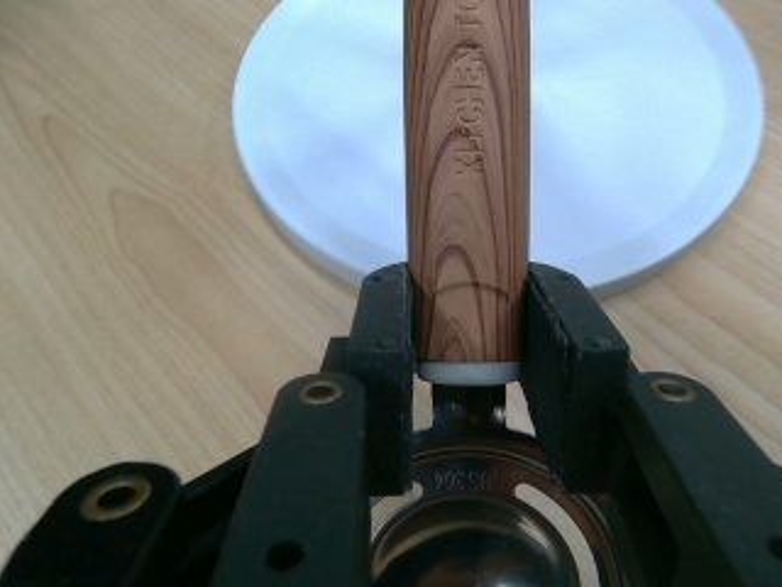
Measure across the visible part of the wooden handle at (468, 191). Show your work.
True size: about 2.3 cm
Edges: (406, 191), (529, 191)
Size in the image = 529 - 406 = 123 px
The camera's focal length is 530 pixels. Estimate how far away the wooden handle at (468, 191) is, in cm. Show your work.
Depth = focal length * true size / size in the image = 530 * 2.3 / 123 = 9.9 cm
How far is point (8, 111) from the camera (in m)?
0.231
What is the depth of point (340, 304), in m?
0.179
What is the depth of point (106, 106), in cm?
23.0
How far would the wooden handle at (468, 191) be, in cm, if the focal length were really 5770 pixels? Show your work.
Depth = focal length * true size / size in the image = 5770 * 2.3 / 123 = 107.9 cm
